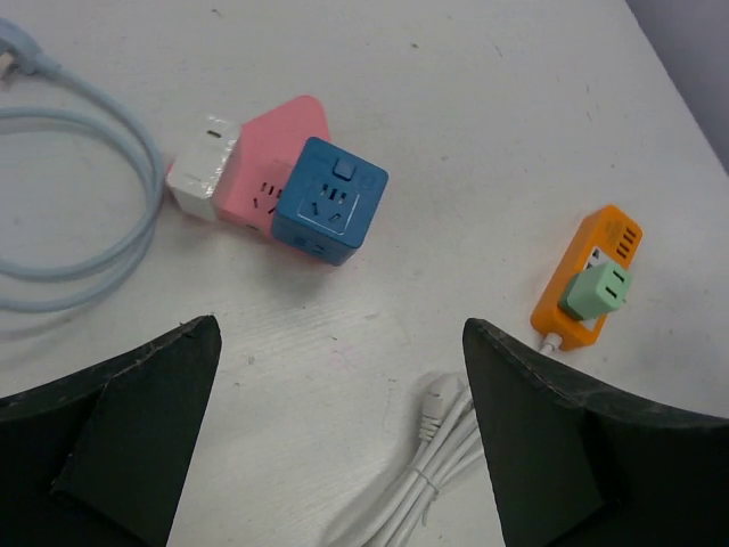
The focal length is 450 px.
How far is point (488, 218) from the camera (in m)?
0.44
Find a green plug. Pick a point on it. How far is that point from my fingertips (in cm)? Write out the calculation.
Where the fingertips would meet: at (339, 328), depth ≈ 14.9 cm
Green plug: at (596, 291), depth ≈ 35.3 cm
Forward = object depth - fingertip depth = 35.3 - 14.9 = 20.4 cm
Right of the fingertips ≈ 19.6 cm
Down from the fingertips ≈ -0.6 cm
Straight-line distance = √(forward² + right² + down²) = √(20.4² + 19.6² + (-0.6)²) = 28.3 cm
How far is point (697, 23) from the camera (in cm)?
61.4
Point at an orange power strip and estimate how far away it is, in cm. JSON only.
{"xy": [608, 236], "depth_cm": 43.9}
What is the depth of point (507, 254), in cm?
43.3
